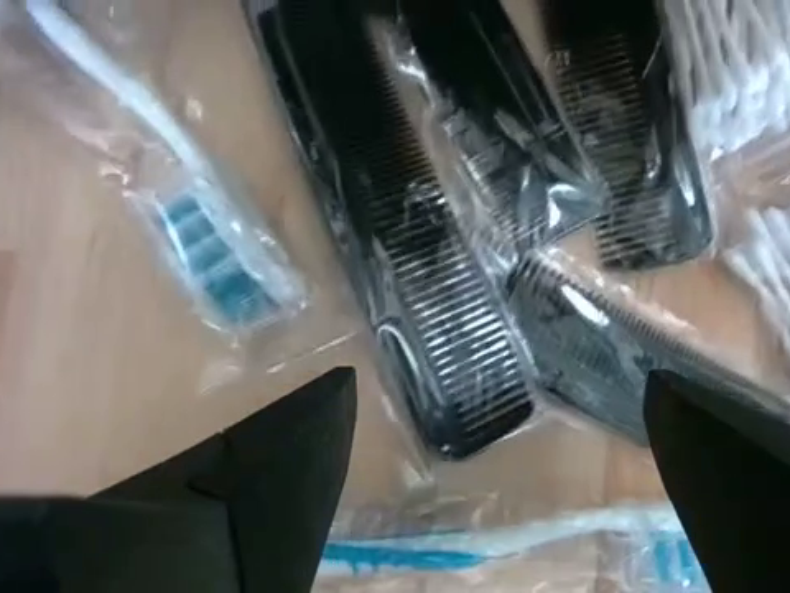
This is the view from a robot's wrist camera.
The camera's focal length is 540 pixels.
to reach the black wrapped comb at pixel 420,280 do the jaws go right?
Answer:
Nope.
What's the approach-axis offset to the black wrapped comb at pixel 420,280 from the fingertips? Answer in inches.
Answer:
About 1.0 inches, forward only.
